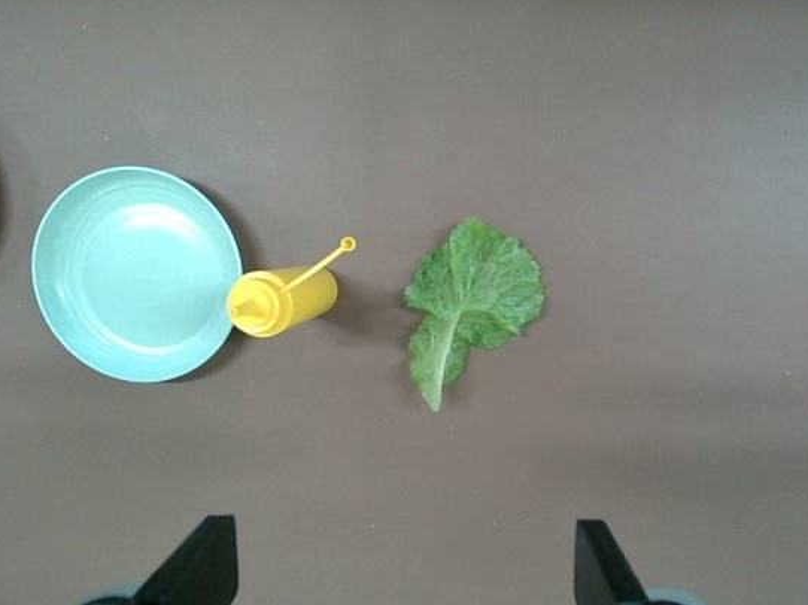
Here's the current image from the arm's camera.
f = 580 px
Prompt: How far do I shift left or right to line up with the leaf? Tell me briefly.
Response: About 40 mm right.

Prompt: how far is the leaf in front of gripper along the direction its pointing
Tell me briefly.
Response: 370 mm along the approach axis.

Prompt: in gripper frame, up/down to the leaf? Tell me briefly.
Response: Looks like 48 mm up.

